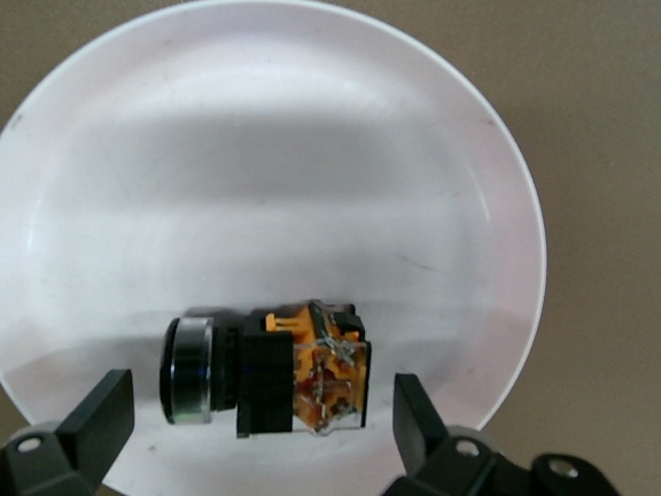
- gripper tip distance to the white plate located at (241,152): 85 millimetres
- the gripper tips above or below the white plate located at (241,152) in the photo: below
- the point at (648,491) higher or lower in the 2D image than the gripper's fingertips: lower
